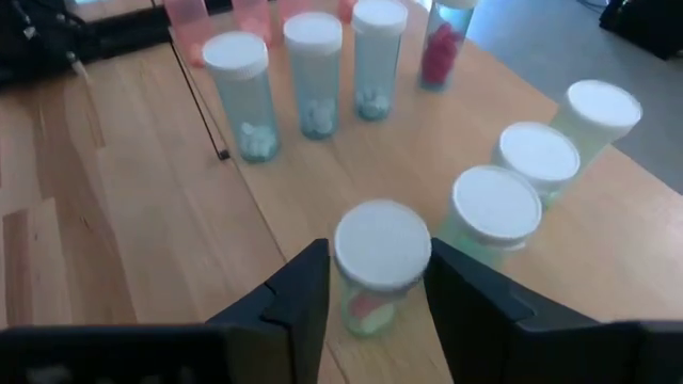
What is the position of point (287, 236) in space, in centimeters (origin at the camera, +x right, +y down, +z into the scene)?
(-2.9, 2.1, 16.3)

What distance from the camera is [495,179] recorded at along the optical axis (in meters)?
0.106

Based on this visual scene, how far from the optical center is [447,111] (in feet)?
0.722

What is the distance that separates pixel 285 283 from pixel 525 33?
249.5 centimetres

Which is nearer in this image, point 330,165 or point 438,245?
point 438,245

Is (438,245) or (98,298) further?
(98,298)

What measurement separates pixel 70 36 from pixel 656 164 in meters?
2.020

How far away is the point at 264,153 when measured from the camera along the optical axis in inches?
7.29

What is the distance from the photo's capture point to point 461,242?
10.6cm

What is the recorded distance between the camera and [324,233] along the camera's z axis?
0.539ft

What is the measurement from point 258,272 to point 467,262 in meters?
0.253

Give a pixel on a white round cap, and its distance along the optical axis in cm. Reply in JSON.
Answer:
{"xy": [382, 267], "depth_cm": 8.9}

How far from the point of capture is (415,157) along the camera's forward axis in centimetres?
19.8

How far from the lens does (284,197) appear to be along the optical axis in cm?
17.6

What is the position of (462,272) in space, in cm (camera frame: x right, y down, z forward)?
(2.6, 1.9, 7.9)

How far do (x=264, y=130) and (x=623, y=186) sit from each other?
19.5 cm

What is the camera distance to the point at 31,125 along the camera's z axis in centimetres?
40.3

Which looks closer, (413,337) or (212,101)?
(413,337)
